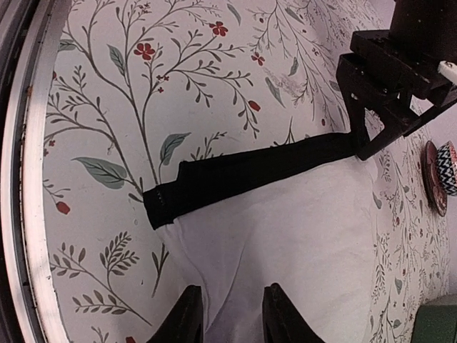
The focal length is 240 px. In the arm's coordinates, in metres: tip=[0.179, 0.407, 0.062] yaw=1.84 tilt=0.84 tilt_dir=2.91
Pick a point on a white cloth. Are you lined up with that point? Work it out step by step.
White cloth: at (295, 232)
Going straight down, the gripper lands at: (195, 278)
Error right in the picture ≈ 0.072 m
Error up in the picture ≈ 0.026 m
Picture right, in the arm's axes = (cos(yaw), sin(yaw)) = (cos(1.84), sin(1.84)) = (-0.266, 0.964)
Picture up, in the arm's axes = (-sin(yaw), cos(yaw)) = (-0.964, -0.266)
Move = error right × picture right + error up × picture up = 0.072 × (-0.266, 0.964) + 0.026 × (-0.964, -0.266) = (-0.044, 0.062) m
Goal = tip + move = (0.179, 0.407) + (-0.044, 0.062) = (0.135, 0.469) m
Distance to move = √((-0.044)² + 0.062²) = 0.076 m
Lined up (within 0.02 m)? 0.076 ≥ 0.02, so no
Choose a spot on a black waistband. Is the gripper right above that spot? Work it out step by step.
Black waistband: at (208, 181)
Going straight down, the gripper lands at: (195, 278)
Error right in the picture ≈ 0.008 m
Error up in the picture ≈ 0.059 m
Picture right, in the arm's axes = (cos(yaw), sin(yaw)) = (cos(1.84), sin(1.84)) = (-0.266, 0.964)
Picture up, in the arm's axes = (-sin(yaw), cos(yaw)) = (-0.964, -0.266)
Move = error right × picture right + error up × picture up = 0.008 × (-0.266, 0.964) + 0.059 × (-0.964, -0.266) = (-0.059, -0.008) m
Goal = tip + move = (0.179, 0.407) + (-0.059, -0.008) = (0.120, 0.399) m
Distance to move = √((-0.059)² + (-0.008)²) = 0.060 m
Lined up (within 0.02 m)? 0.060 ≥ 0.02, so no
